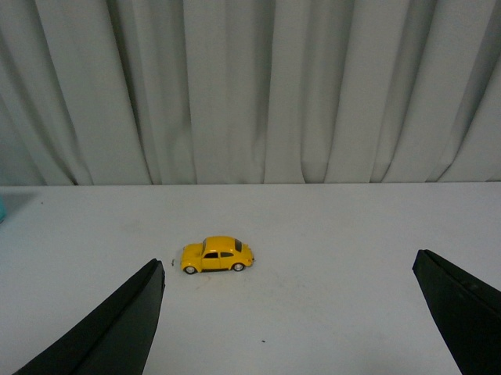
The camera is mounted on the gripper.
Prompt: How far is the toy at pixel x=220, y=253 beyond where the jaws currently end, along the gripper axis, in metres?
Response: 0.232 metres

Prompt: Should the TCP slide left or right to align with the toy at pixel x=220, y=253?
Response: left

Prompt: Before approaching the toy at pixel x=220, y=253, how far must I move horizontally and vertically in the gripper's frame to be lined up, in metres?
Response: 0.048 metres to the left, 0.201 metres down

